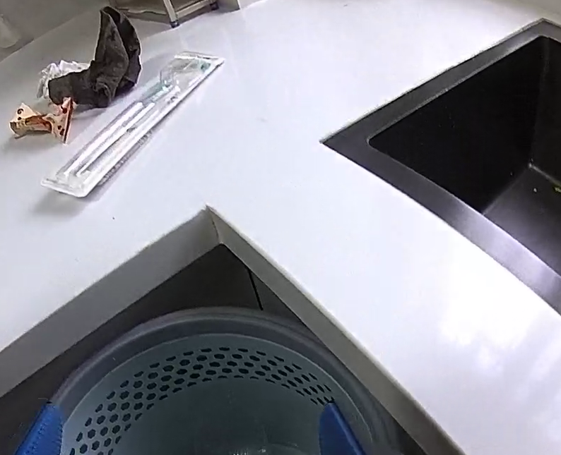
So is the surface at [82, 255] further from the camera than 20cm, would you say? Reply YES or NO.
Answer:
YES
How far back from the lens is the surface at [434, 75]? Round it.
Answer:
37cm
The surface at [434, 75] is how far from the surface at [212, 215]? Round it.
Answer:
24cm
